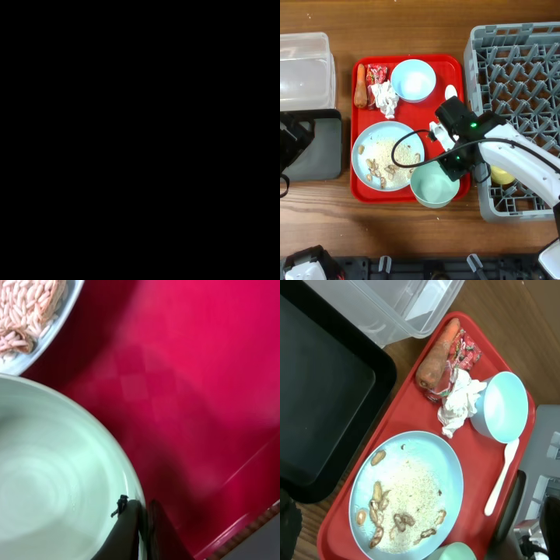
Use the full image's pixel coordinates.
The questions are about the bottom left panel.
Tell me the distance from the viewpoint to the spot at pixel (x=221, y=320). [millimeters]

around 103mm

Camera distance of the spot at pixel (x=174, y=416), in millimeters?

around 121mm

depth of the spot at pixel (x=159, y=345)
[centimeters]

around 11.1cm

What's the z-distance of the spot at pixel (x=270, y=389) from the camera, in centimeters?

around 10.9cm

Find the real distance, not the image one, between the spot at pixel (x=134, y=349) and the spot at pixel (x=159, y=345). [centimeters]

around 1.1cm

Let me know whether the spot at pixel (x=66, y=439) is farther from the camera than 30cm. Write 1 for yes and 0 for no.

0

